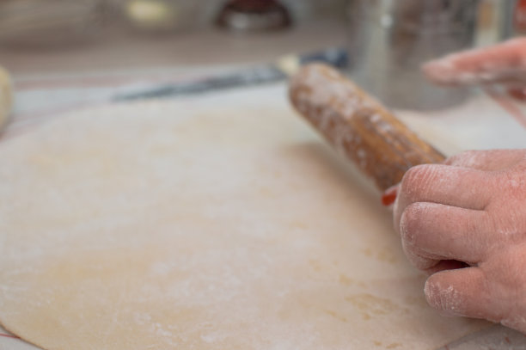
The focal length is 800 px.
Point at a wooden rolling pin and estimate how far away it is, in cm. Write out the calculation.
Pixel: (357, 125)
Edge pixels: (294, 76), (414, 165)
Size in the image = sqrt((414 - 294)^2 + (165 - 76)^2) = 149 px
Actual size: about 11.0 cm
Distance from the camera = focal length * actual size / size in the image = 800 * 11.0 / 149 = 59.1 cm
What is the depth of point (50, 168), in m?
0.64
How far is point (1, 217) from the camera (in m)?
0.57
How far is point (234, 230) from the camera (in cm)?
55.5
